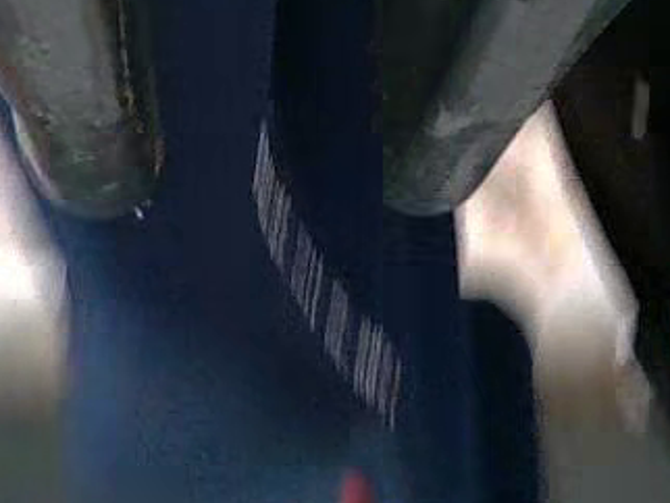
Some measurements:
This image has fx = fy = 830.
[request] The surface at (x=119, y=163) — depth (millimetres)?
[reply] Around 84 mm.
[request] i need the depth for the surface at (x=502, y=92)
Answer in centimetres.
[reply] 7.3 cm, roughly.
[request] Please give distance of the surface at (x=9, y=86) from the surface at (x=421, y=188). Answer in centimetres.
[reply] The distance is about 4.6 cm.
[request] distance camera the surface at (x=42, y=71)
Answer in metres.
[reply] Maybe 0.066 m.
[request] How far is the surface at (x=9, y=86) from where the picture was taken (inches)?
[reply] It's 2.7 in away.
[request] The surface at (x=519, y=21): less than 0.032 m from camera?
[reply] No.
